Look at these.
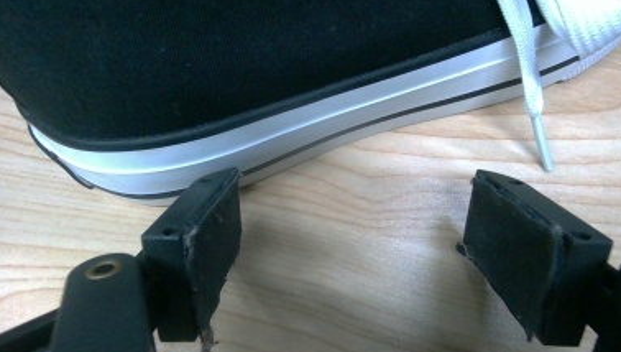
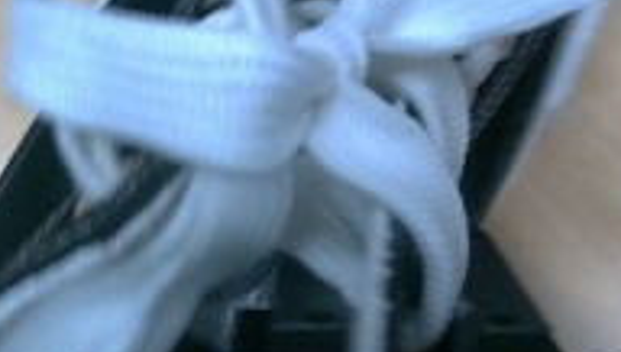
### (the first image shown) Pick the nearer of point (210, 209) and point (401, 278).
Point (210, 209)

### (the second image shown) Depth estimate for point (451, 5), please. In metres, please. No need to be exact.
0.09 m

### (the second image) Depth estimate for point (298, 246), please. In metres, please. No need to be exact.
0.09 m

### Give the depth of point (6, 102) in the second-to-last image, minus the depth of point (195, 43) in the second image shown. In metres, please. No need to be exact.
0.06 m

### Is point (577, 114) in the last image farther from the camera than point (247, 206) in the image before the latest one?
Yes

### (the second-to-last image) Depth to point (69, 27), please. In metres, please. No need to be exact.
0.07 m

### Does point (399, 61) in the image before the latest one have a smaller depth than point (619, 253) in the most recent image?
Yes

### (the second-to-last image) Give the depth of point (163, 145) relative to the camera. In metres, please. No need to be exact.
0.09 m

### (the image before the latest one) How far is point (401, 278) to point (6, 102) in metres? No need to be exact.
0.16 m

